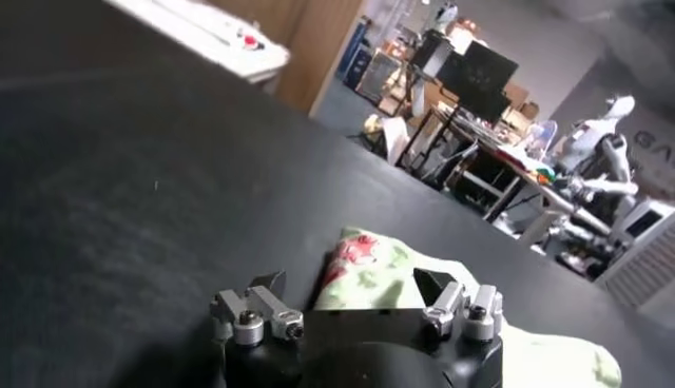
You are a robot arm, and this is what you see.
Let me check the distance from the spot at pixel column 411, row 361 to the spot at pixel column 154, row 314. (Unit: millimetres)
They're about 124 mm apart.
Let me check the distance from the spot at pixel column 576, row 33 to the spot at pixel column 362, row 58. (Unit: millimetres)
They're about 3921 mm apart.
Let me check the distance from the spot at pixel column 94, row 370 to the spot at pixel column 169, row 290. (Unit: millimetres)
They're about 51 mm apart.
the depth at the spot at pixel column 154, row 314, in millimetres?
170 mm, roughly.
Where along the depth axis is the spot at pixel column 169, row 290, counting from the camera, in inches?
I'd say 7.3 in.
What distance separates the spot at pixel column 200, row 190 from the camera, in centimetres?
That's 27.1 cm.
